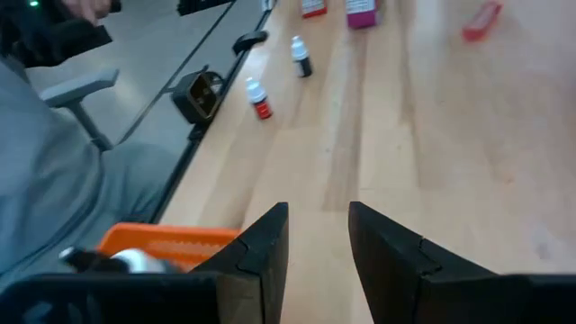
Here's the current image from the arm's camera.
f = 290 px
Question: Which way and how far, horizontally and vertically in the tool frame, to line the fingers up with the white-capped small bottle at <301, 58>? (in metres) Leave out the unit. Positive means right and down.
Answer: (0.003, -0.052)

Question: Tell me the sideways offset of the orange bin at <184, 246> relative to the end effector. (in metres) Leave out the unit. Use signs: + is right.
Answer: -0.078

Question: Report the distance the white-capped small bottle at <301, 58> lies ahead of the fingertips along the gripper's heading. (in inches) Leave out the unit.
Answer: 10.8

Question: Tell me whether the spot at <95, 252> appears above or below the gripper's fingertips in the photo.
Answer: Below

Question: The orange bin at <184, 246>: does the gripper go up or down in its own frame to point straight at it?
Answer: down

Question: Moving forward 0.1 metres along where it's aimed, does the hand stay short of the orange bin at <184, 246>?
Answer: No

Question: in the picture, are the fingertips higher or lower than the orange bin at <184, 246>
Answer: Higher

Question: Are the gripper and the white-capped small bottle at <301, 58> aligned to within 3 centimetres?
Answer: No

